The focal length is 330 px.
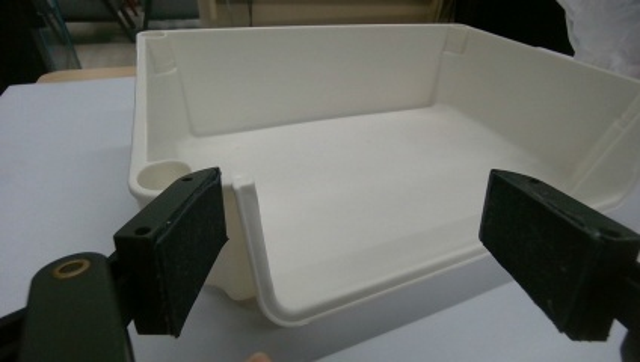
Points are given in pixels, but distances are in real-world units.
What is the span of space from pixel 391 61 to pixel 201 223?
281 mm

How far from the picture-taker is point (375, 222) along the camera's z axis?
8.20 inches

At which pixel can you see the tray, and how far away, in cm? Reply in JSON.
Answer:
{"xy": [338, 227], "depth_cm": 20.2}

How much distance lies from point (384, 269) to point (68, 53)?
177.3cm

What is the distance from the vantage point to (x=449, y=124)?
32.2 cm

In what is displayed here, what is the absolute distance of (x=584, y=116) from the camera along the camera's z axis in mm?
234

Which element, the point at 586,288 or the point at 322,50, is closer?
the point at 586,288

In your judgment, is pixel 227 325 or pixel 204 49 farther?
pixel 204 49

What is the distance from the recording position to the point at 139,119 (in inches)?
4.06

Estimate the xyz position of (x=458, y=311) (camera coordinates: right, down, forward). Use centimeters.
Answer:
(7.0, 6.6, 16.2)

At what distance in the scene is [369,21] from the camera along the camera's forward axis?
165.3 centimetres

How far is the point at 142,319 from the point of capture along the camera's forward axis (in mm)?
70

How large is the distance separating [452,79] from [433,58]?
2.9 centimetres

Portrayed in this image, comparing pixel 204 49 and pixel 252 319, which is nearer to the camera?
pixel 252 319

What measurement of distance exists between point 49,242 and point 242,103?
164 millimetres

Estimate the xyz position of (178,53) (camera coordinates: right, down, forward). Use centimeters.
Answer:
(-10.3, -9.4, 24.0)

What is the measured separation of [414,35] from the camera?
0.309m

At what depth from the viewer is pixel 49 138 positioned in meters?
0.279
